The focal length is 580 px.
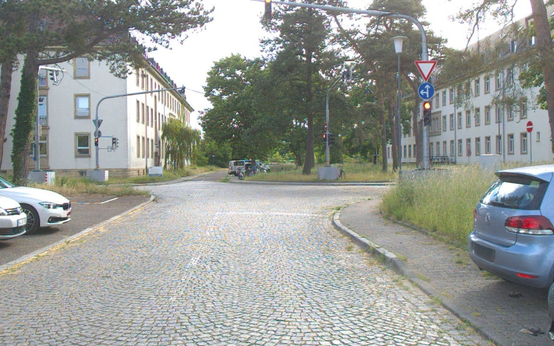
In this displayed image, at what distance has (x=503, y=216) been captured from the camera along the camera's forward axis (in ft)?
21.5

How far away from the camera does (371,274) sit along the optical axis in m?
8.26

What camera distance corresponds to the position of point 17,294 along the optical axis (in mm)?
7009

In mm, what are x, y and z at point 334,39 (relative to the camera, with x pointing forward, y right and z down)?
(45242, 4504, -10019)

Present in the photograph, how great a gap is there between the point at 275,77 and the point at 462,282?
4053 cm

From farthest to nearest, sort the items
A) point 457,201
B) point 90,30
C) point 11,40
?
point 90,30 > point 11,40 > point 457,201

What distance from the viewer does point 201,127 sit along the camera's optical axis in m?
62.5

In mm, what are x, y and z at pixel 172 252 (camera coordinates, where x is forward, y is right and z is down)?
(9961, -1824, 1321)

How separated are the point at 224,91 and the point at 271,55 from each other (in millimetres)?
14312

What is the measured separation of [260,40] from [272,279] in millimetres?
44436

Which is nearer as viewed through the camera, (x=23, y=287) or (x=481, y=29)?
(x=23, y=287)

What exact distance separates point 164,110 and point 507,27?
5762 cm

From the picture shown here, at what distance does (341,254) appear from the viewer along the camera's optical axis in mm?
9878

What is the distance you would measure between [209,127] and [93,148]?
13.8m

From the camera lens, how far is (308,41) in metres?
46.1

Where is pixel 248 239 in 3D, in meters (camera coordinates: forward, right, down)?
(11.57, -0.57, 1.27)

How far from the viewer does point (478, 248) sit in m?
6.99

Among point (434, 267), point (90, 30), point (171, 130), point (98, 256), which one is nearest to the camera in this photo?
point (434, 267)

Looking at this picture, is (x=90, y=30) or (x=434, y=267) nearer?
(x=434, y=267)

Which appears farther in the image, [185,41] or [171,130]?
[171,130]

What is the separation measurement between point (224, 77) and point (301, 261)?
55.2m

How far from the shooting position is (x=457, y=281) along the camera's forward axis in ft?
25.0

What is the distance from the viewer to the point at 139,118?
59.4m
